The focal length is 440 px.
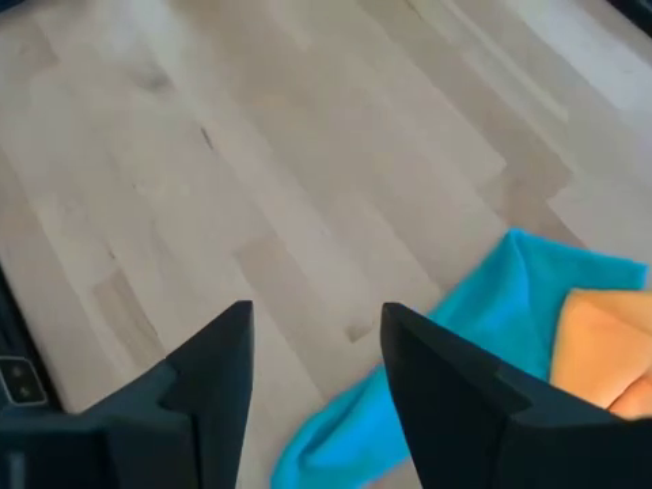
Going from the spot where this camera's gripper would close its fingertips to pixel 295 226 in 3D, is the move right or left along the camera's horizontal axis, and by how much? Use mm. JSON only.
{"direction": "left", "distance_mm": 30}

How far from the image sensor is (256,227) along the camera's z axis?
1.380ft

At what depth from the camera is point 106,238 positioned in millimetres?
406

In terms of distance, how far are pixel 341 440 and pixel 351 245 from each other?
171 millimetres

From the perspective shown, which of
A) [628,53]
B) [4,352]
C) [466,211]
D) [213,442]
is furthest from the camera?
[628,53]

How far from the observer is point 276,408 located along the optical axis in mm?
368

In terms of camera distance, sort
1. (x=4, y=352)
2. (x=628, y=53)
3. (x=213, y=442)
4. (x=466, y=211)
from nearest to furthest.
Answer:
(x=213, y=442) → (x=4, y=352) → (x=466, y=211) → (x=628, y=53)

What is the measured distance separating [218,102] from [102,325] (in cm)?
25.6

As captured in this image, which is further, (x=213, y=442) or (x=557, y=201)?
(x=557, y=201)

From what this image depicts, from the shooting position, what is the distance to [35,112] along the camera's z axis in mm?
446

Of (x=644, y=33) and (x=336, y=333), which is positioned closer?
(x=336, y=333)

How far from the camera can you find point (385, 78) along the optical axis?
488 mm

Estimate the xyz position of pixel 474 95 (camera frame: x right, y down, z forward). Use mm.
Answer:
(158, -160, 487)

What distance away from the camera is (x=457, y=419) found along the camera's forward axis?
7.2 cm

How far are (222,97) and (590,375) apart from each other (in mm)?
427

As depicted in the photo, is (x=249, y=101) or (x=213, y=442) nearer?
(x=213, y=442)

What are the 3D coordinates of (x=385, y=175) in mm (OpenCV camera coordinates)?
(58, -69, 448)

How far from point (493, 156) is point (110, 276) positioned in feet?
1.297

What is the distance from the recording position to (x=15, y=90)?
1.487 feet

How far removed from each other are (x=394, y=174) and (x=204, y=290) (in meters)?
0.218

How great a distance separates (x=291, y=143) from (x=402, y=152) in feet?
0.375

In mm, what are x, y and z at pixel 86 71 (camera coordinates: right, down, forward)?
(-268, -194, 467)

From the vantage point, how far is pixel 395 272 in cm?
41.6

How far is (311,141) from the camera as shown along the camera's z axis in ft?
1.495

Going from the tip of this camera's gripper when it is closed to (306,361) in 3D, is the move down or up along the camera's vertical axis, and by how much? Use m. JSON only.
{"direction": "down", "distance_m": 0.084}

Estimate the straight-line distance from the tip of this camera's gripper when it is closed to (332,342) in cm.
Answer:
28.8

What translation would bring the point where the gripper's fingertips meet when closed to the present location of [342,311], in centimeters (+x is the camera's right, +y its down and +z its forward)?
(1.4, 4.2, 29.0)
